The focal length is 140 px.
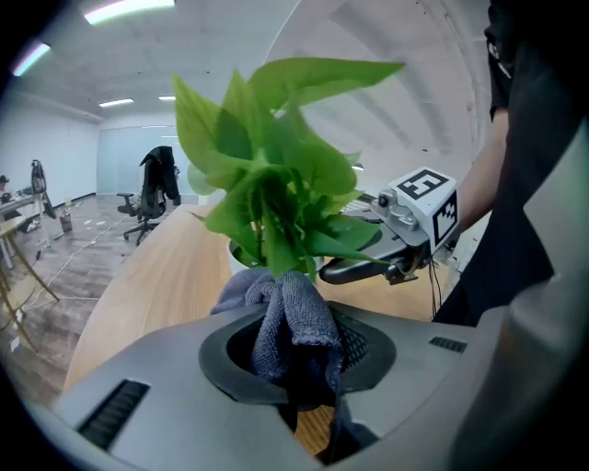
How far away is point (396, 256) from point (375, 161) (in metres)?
6.62

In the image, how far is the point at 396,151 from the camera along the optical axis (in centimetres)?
422.1

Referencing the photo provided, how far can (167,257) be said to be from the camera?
0.762 feet

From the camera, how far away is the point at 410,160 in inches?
154.88

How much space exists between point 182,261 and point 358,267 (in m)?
0.31

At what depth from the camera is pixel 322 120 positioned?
3846 millimetres

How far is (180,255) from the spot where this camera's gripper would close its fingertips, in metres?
0.29

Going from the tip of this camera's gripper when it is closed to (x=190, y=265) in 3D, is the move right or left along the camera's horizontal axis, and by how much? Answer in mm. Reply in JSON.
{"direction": "left", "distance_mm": 212}

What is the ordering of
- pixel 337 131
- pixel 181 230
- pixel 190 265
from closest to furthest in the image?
1. pixel 190 265
2. pixel 181 230
3. pixel 337 131

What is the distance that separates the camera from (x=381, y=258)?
0.430 feet

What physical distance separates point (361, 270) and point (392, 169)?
21.119ft

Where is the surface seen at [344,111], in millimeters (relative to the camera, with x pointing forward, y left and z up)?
(3246, -1535, 3703)

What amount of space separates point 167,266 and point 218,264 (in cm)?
10.4

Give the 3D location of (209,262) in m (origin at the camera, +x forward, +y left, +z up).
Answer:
(0.260, 0.175, -0.060)

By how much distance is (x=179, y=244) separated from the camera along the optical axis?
28.5 cm

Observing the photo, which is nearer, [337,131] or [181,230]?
[181,230]

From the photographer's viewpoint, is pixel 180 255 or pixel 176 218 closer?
pixel 180 255

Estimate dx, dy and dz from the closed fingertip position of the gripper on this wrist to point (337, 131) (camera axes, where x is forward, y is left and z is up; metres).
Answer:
(4.185, -1.590, 3.847)

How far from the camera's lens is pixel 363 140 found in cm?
445.6

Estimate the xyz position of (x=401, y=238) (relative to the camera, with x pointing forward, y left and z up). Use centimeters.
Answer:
(13.3, -12.1, -0.5)

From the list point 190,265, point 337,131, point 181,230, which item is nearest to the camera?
point 190,265

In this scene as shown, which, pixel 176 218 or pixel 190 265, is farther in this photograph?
pixel 176 218

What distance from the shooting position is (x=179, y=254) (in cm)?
25.3

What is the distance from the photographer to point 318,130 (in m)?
4.39

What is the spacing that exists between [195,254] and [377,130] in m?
5.78

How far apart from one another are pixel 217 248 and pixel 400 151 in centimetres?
658.3
